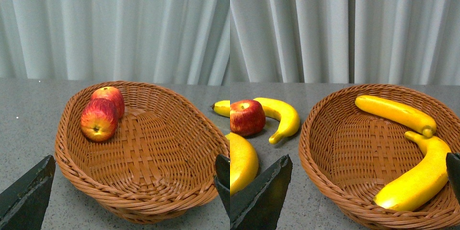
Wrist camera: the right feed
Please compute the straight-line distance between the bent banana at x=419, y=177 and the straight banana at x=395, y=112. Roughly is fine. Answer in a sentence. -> The straight-line distance between the bent banana at x=419, y=177 and the straight banana at x=395, y=112 is 17 cm.
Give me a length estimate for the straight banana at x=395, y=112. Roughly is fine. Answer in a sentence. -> At full length, the straight banana at x=395, y=112 measures close to 17 cm.
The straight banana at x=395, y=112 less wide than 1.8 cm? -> no
